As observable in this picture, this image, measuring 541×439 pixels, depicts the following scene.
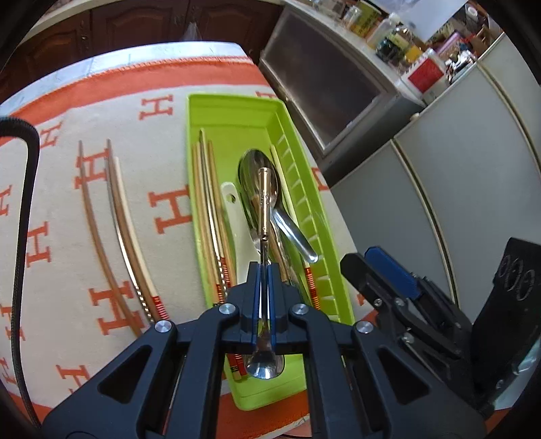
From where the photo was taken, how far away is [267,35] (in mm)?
670

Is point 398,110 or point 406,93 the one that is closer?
point 406,93

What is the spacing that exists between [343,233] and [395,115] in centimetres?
41.4

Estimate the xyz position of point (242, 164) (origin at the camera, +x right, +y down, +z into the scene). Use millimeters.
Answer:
(-22, -46, 197)

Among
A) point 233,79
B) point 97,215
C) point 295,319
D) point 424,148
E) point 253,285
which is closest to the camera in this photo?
point 295,319

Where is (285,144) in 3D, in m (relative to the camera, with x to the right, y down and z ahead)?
(0.023, -0.079, 0.233)

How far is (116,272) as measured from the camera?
0.471 ft

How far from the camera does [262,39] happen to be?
2.245 ft

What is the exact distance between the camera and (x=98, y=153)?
0.172m

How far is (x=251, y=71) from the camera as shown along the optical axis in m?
0.318

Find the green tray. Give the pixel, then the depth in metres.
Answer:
(237, 105), 0.220 metres

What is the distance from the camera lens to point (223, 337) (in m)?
0.068

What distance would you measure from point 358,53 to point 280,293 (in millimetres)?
584

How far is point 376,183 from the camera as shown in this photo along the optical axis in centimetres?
50.9

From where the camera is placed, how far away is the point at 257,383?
14.4cm

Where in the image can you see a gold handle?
(264,203)

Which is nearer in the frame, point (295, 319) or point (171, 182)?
point (295, 319)

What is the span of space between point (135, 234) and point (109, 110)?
0.181 metres

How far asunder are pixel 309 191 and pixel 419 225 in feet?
1.325
